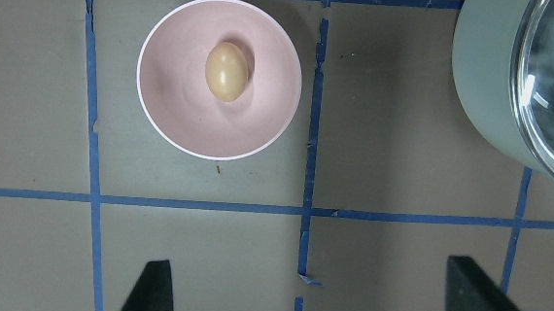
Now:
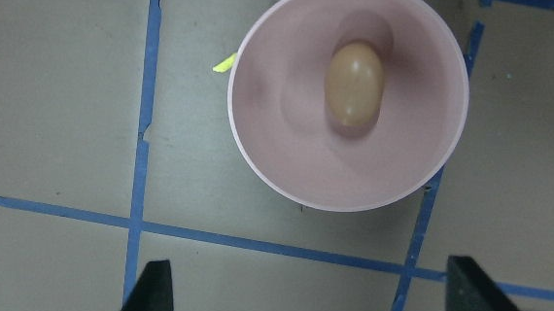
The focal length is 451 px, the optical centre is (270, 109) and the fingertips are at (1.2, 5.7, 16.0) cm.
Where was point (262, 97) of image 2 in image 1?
[169, 88]
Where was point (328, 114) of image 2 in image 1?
[213, 94]
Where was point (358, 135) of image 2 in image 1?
[237, 105]
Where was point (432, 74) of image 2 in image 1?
[278, 58]
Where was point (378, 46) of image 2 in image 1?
[240, 43]
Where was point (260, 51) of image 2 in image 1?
[160, 54]
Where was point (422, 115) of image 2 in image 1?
[279, 87]
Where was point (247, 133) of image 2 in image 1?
[156, 113]
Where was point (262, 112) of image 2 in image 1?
[170, 98]
